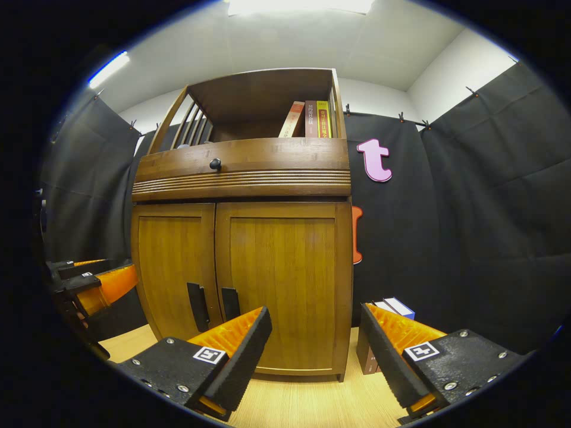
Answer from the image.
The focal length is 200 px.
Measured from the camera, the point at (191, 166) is 40 centimetres away.
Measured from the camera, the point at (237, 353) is 8 centimetres away.
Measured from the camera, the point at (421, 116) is 126 centimetres away.
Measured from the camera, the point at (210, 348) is 8 centimetres away.
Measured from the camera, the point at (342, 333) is 32 centimetres away.
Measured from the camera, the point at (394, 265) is 76 centimetres away.
